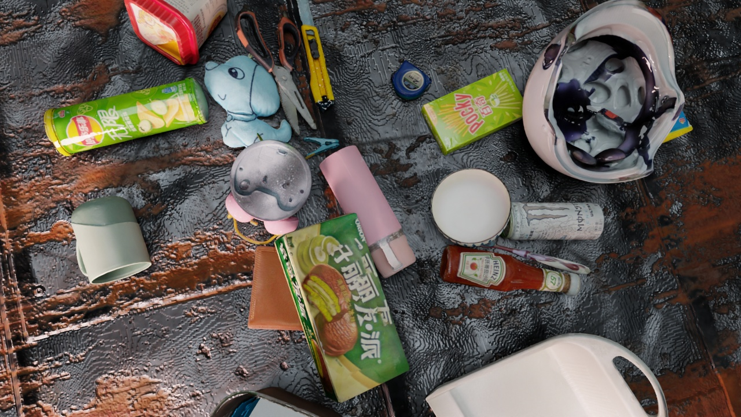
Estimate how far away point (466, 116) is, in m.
0.85
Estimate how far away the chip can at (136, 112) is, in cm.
79.3
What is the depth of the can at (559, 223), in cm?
81.8
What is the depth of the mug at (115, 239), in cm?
75.9
